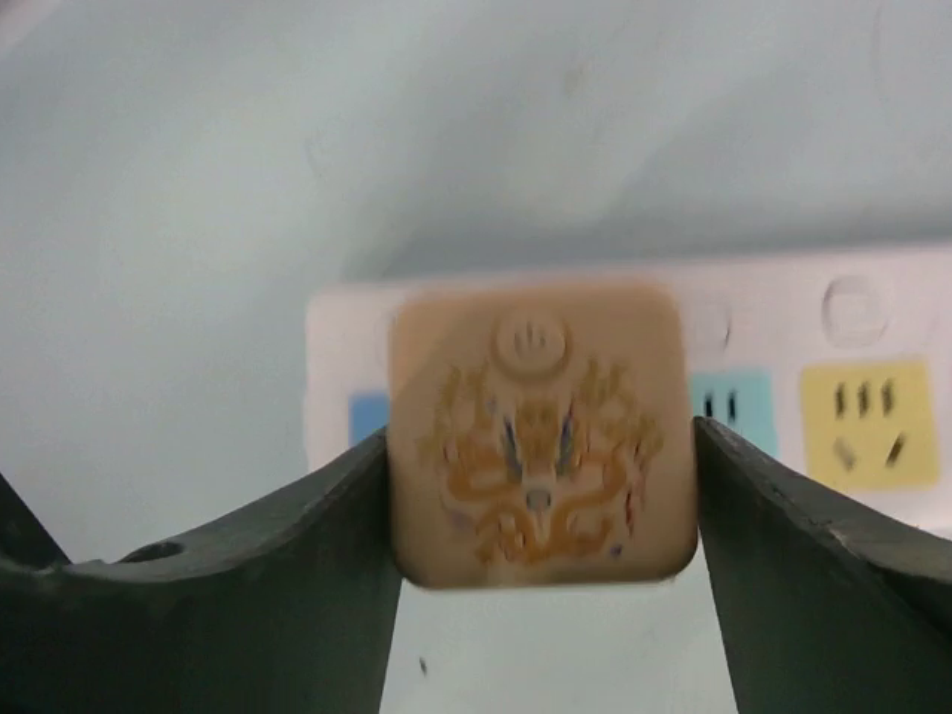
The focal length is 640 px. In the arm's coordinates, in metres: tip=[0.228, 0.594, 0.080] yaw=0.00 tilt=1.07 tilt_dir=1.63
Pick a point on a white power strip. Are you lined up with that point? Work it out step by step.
White power strip: at (951, 375)
Where the gripper would land if lowered straight down: (553, 433)
Offset right in the image ≈ 0.104 m
Offset up in the image ≈ 0.017 m
Image right, in the arm's axes = (cos(yaw), sin(yaw)) = (cos(0.00), sin(0.00)) = (1.000, 0.000)
Image up, in the arm's axes = (-sin(yaw), cos(yaw)) = (0.000, 1.000)
Move = offset right · image right + offset up · image up = 0.104 · (1.000, 0.000) + 0.017 · (0.000, 1.000) = (0.104, 0.017) m
New position = tip + move = (0.228, 0.594) + (0.104, 0.017) = (0.332, 0.611) m
Length of the move = √(0.104² + 0.017²) = 0.105 m
Lined up (within 0.02 m)? 0.105 ≥ 0.02, so no
